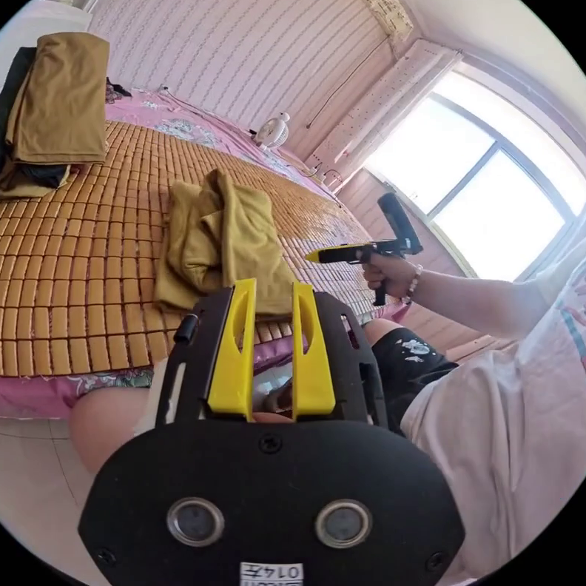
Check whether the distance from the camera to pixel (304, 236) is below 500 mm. No
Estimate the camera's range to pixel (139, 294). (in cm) From where the picture was taken, pixel (139, 294) is about 21.5 cm away.
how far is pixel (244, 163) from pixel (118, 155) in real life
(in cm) The direct distance between pixel (118, 155) and pixel (244, 163) works out to 54.1 cm.
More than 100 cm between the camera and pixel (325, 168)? Yes
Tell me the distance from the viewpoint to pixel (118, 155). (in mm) The distance from the camera to pixel (118, 155) is 315 mm.
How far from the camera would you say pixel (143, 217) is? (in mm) From where the picture was taken, pixel (143, 217) is about 279 mm away.
